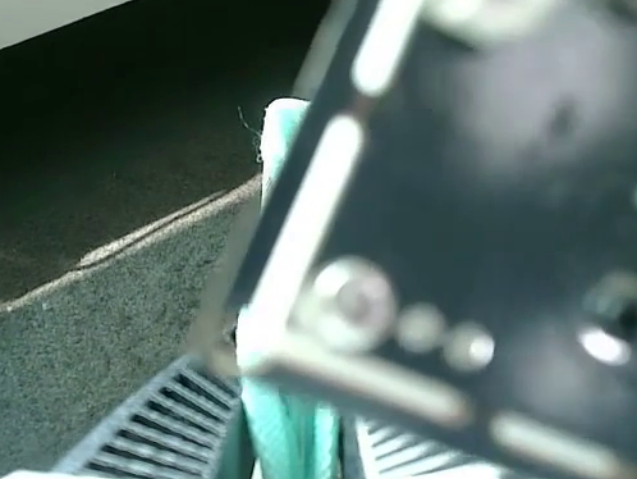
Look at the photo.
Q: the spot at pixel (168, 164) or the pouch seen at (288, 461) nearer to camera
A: The pouch seen at (288, 461)
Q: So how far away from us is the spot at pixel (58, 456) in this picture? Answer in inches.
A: 12.2 inches
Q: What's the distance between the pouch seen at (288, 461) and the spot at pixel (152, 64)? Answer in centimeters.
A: 35.0 centimeters
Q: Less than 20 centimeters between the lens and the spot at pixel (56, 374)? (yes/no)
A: No
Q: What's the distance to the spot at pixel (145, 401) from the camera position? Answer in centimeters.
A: 10.1 centimeters
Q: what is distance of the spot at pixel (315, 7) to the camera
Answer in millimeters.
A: 413 millimeters
